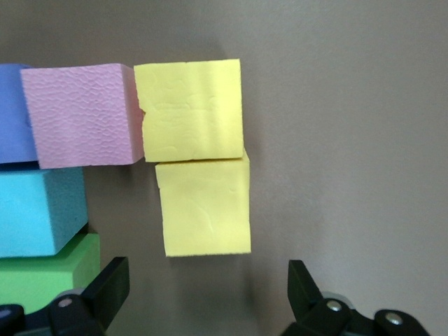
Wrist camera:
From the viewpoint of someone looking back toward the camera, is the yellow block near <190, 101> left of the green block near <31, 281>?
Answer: Yes
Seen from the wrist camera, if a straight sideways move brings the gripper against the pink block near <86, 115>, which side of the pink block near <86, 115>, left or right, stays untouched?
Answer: Left
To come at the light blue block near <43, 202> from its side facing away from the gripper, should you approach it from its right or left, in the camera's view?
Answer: Left
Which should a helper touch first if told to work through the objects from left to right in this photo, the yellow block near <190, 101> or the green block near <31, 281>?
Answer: The green block
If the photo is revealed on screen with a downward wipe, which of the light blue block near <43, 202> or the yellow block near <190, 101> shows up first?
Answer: The yellow block
